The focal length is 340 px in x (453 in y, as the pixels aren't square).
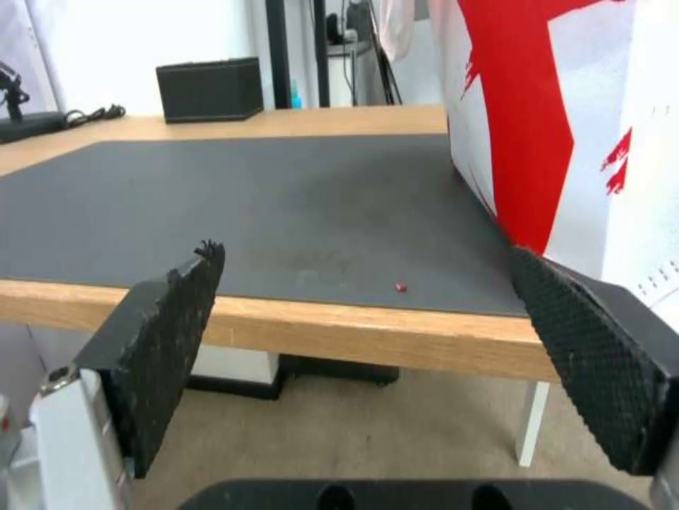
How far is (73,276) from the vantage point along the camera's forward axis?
0.308m

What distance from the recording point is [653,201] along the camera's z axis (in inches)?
7.24

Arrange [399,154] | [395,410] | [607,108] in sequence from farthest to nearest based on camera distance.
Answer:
[395,410], [399,154], [607,108]

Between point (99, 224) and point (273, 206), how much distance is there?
0.200 meters

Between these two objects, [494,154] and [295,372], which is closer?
[494,154]

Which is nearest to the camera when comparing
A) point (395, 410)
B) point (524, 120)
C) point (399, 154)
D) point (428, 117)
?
point (524, 120)

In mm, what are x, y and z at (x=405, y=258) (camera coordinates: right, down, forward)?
(55, 2, 293)

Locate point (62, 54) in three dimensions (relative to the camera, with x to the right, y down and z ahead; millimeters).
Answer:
(-769, -417, 944)

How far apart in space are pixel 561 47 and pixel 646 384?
0.165 meters

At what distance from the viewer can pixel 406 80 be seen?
9.737ft

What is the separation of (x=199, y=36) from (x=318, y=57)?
71.2 cm

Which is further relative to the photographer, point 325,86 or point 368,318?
point 325,86

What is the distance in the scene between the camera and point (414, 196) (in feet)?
1.268

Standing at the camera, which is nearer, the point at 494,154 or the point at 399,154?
the point at 494,154

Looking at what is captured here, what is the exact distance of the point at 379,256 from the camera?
0.299m

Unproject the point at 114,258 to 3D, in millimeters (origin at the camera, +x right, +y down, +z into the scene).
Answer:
(-217, 2, 329)

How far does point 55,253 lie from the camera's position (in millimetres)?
344

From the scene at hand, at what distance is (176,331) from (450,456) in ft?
3.623

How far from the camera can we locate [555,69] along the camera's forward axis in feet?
0.626

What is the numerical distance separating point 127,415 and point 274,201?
0.336 metres

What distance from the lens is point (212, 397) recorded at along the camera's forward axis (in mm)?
1268

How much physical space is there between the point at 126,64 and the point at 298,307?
3.126 feet

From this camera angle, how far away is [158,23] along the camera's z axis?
87.1 centimetres
